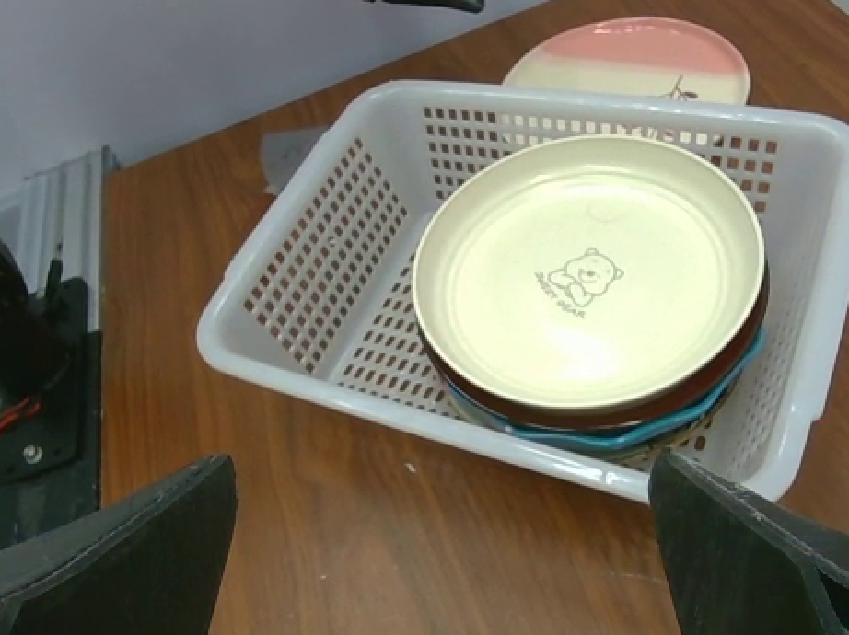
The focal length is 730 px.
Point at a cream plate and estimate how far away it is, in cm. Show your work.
Position in the image: (590, 269)
Opposite edges: (413, 274), (761, 274)
Apparent span = 761 - 413 = 348 px
Real span ≈ 19.4 cm
Distance from the camera = focal length * real span / apparent span = 730 * 19.4 / 348 = 40.7 cm
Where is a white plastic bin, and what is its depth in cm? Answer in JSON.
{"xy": [308, 319], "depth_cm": 51.1}
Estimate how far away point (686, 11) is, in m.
0.670
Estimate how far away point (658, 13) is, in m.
0.681
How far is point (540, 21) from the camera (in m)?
0.718
